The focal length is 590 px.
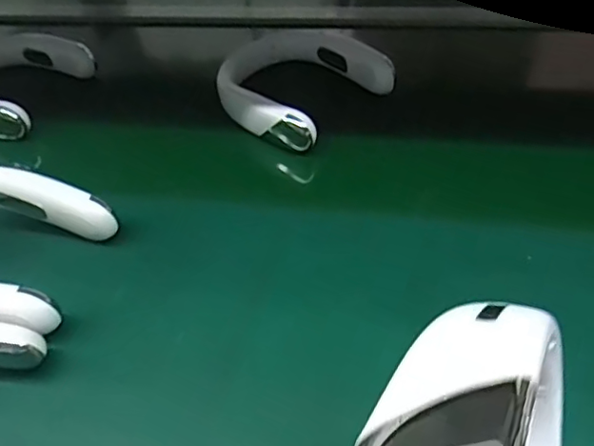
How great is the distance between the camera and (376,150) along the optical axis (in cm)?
74.1

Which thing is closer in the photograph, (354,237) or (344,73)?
(354,237)

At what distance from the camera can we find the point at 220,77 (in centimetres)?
76.2

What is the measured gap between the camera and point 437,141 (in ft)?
2.419

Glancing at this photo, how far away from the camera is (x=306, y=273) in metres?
0.654

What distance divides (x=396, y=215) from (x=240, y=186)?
19.1 centimetres

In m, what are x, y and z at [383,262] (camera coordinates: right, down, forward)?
(0.097, 0.045, 0.666)

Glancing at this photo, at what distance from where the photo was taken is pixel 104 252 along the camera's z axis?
64.4cm

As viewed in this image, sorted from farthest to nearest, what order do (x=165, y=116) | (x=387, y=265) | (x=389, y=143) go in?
(x=165, y=116), (x=389, y=143), (x=387, y=265)

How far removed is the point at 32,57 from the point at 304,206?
47.4 cm

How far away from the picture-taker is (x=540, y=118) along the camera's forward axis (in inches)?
27.39

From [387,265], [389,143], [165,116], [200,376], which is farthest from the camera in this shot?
[165,116]

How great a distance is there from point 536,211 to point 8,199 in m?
0.590

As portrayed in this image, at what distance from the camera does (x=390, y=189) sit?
0.726 meters

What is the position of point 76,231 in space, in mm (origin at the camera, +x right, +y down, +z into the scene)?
(-227, 8, 613)

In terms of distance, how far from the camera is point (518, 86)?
27.49 inches

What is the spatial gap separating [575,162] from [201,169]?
442 millimetres

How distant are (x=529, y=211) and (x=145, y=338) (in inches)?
18.10

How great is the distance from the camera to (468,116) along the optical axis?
729 mm

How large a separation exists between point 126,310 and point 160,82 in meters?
0.660

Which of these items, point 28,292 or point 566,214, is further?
point 566,214

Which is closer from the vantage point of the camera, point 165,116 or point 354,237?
point 354,237

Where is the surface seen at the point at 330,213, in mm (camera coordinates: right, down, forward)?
(41, -11, 711)
